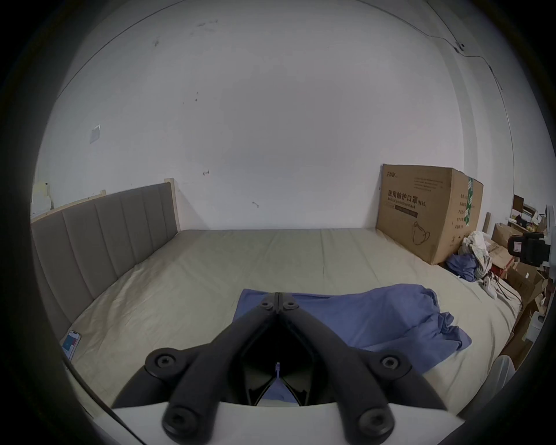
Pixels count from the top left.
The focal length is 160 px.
Give me the depth of the surface at (420,236). In mm, please. Roughly is fine.
Answer:
In camera coordinates, the surface at (420,236) has a depth of 690 mm.
Find the distance between the surface at (308,228) and the camera. In mm, please. Roughly is fine.
Answer:
The surface at (308,228) is at a depth of 1163 mm.
How far from the surface at (420,236) is the surface at (166,319) (mm)? Roughly is fine.
Answer:
Straight-line distance, the surface at (166,319) to the surface at (420,236): 1184 mm.
Need depth of the surface at (297,293) from the camera. In mm, please. Roughly is fine.
Answer:
Relative to the camera, the surface at (297,293) sits at a depth of 497 mm.
Checking: how far is the surface at (219,143) from my camera right now (mm)? Roughly is fine.
Answer:
The distance between the lens and the surface at (219,143) is 952 mm.
